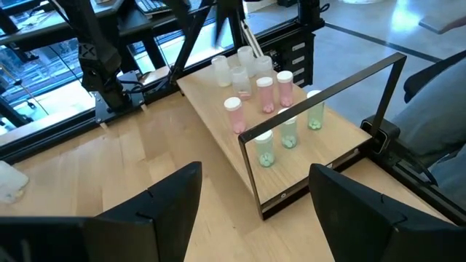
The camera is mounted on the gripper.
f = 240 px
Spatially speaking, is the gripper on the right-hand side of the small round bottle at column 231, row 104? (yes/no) yes
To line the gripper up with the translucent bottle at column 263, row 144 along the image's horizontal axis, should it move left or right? right
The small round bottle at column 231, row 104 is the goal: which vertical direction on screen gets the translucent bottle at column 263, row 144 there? up
